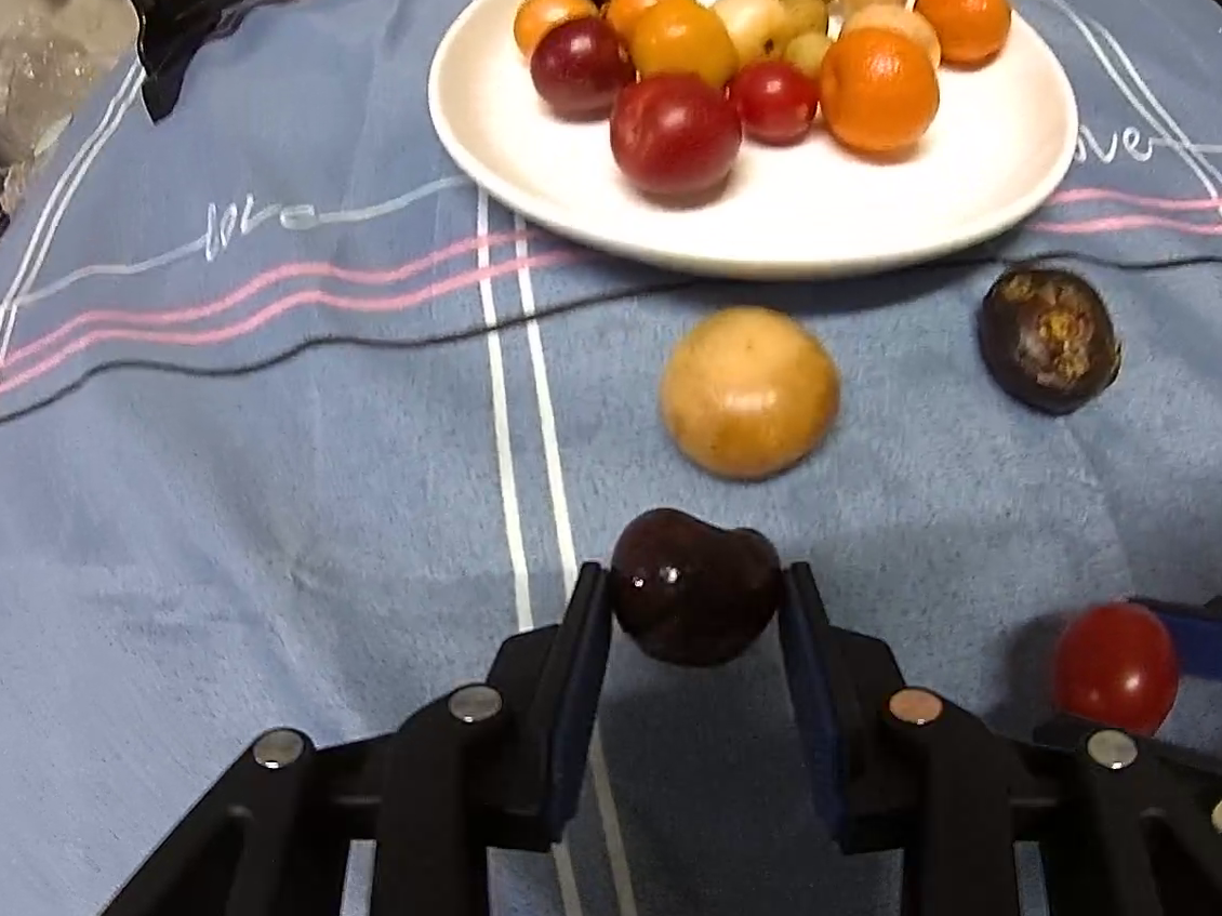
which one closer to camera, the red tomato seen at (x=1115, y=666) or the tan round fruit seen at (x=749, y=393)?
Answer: red tomato
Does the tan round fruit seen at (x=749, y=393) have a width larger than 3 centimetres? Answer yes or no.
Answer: yes
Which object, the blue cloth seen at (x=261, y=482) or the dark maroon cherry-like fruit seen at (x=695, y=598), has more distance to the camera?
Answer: blue cloth
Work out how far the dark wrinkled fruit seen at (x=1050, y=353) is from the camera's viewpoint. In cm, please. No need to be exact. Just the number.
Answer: 17
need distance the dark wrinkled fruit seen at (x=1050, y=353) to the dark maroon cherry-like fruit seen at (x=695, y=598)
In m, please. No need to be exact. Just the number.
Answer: 0.13
